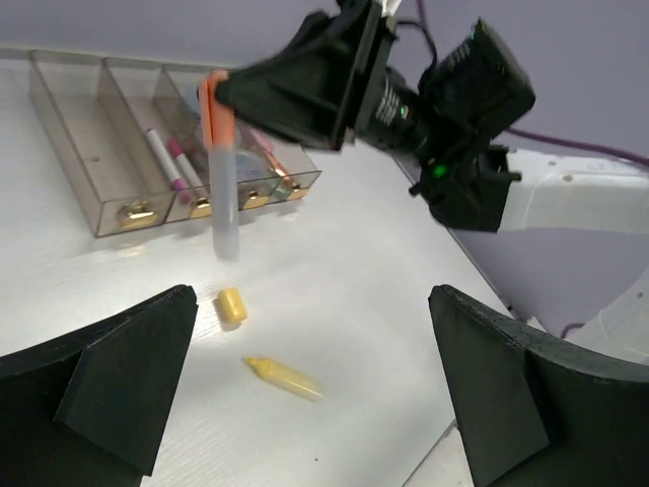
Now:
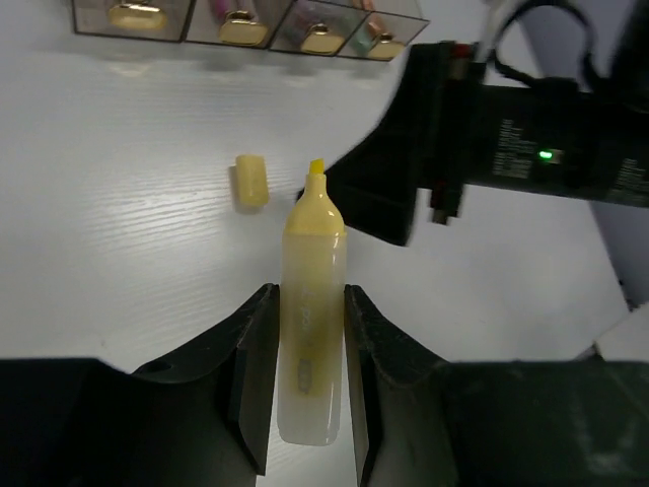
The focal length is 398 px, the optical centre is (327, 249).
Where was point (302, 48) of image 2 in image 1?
[243, 207]
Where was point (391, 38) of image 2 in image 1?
[299, 186]
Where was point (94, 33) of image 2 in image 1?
[108, 234]
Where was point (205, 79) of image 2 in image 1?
[183, 244]
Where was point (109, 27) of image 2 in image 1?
[118, 229]
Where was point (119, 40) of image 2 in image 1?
[123, 234]
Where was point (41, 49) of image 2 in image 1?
[77, 254]
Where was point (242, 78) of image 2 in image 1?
[207, 237]
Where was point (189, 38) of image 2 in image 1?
[167, 220]
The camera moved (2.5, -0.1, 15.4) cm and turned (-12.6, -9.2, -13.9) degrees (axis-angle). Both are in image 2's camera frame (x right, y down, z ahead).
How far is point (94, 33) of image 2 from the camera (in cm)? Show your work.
In image 1: (108, 234)
Lens distortion: small
With the camera's turn undone = (108, 234) rotated by (12.6, 9.2, 13.9) degrees = (197, 105)
Shift in x = 197 - 94 = 103 px
Pixels from centre = 197 - 327 = -130 px
Depth = (focal length * move right - pixels from centre * move ahead) / shift = (398 * 2.5 - (-130) * 15.4) / 103 = (995 - (-2002)) / 103 = 2997 / 103 = 29.1 cm
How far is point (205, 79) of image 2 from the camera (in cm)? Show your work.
In image 1: (183, 244)
Lens distortion: small
With the camera's turn undone = (183, 244) rotated by (12.6, 9.2, 13.9) degrees = (264, 131)
Shift in x = 264 - 205 = 59 px
Pixels from centre = 264 - 327 = -63 px
Depth = (focal length * move right - pixels from centre * move ahead) / shift = (398 * 2.5 - (-63) * 15.4) / 59 = (995 - (-970.2)) / 59 = 1965.2 / 59 = 33.3 cm
